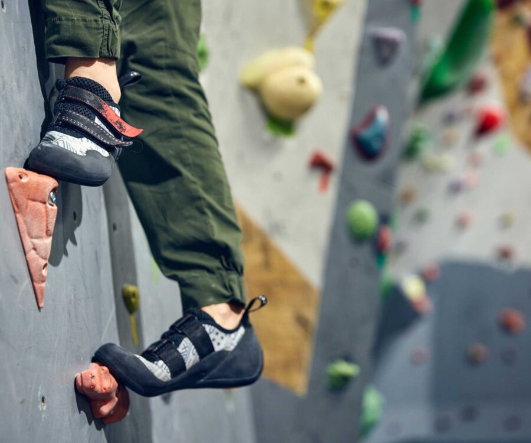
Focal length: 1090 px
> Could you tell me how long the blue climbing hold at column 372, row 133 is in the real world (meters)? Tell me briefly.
Best guess, 0.15 meters.
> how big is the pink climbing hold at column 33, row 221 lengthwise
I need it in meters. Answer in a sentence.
My estimate is 0.19 meters.
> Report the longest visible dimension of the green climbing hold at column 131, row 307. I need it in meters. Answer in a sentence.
It's about 0.11 meters long.
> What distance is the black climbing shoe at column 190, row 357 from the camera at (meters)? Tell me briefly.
Roughly 1.77 meters from the viewpoint.
